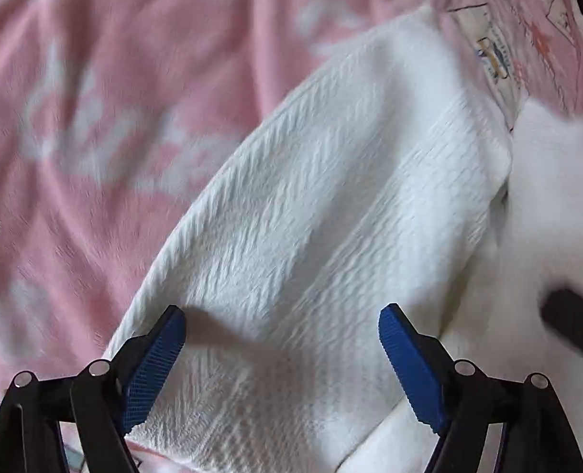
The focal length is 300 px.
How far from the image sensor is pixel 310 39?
0.146m

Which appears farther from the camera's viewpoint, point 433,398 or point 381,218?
point 381,218

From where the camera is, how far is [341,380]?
136mm

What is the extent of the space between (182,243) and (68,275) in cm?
5.9

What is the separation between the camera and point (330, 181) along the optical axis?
0.421 feet

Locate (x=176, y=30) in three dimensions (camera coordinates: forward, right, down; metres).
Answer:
(0.119, -0.060, -0.109)

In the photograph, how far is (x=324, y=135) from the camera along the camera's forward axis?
0.130 metres

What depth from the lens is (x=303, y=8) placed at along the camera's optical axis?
14.4cm

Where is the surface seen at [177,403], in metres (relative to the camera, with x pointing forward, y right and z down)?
(0.112, -0.052, 0.078)

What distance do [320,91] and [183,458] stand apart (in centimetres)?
19.6

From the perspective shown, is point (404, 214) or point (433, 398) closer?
point (433, 398)

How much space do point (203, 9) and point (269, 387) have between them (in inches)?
8.00

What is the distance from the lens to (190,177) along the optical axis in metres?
0.124

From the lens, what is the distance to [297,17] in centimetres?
14.2

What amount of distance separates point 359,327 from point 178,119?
13.0 centimetres

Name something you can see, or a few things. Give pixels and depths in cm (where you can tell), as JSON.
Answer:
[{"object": "white cable-knit sweater", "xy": [324, 220]}, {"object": "pink patterned bedspread", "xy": [61, 115], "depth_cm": 9.9}]

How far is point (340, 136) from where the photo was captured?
13.1 cm

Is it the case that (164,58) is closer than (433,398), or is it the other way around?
(433,398)
